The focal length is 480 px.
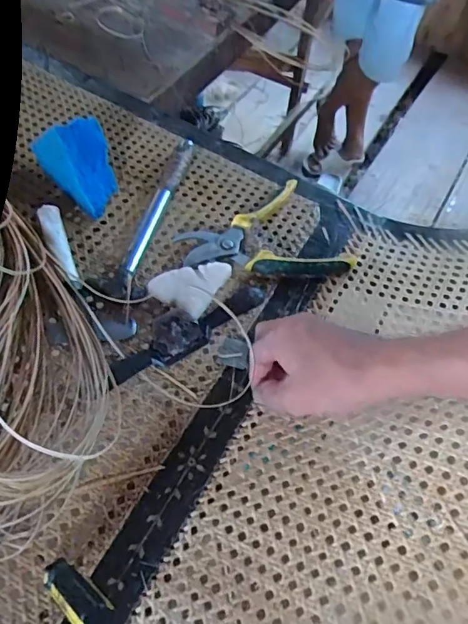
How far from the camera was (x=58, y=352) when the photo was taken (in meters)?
0.456

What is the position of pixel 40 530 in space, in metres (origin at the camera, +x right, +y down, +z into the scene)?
(-0.149, 0.168, 0.373)

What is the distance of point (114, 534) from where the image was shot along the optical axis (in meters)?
0.381

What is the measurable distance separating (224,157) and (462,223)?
125.6 cm

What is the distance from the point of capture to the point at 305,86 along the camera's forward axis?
160.9 cm

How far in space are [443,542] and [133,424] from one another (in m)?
0.258

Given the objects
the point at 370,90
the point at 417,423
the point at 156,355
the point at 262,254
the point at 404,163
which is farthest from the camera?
the point at 404,163

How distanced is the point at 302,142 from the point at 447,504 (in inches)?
60.45

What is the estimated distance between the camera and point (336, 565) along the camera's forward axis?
339 millimetres

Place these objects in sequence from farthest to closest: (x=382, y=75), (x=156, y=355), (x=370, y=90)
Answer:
(x=370, y=90) → (x=382, y=75) → (x=156, y=355)

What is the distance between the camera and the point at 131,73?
0.822 m

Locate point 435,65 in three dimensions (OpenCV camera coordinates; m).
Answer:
(0.861, -1.053, 2.072)

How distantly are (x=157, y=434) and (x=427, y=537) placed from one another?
8.85 inches

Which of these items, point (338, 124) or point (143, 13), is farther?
point (338, 124)

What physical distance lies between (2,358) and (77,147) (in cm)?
25.0

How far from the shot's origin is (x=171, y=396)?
0.442 metres

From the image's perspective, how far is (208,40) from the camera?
91.1 centimetres

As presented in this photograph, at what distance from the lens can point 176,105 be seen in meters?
0.857

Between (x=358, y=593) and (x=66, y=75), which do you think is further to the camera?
(x=66, y=75)

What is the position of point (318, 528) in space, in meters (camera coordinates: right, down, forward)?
(0.063, 0.161, 0.360)

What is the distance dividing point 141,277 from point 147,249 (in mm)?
37

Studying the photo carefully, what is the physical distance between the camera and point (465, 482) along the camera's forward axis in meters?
0.350

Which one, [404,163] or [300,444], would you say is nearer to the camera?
[300,444]
